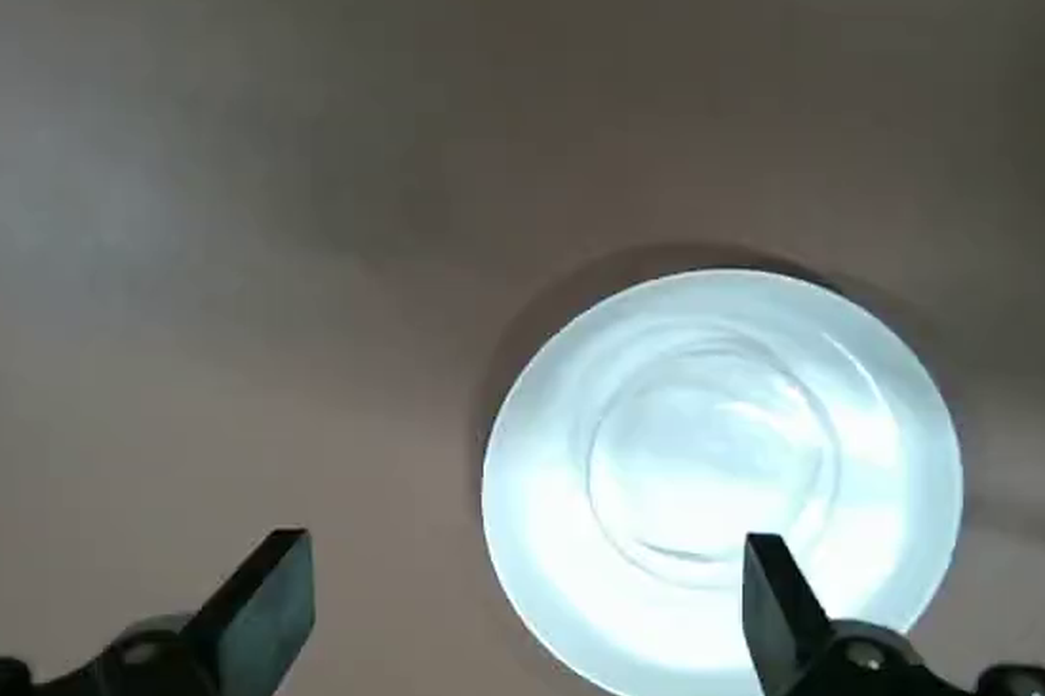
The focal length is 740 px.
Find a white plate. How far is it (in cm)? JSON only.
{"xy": [712, 407], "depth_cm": 29.9}
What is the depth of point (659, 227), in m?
0.293
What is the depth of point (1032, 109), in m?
0.278
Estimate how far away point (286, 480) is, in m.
0.318
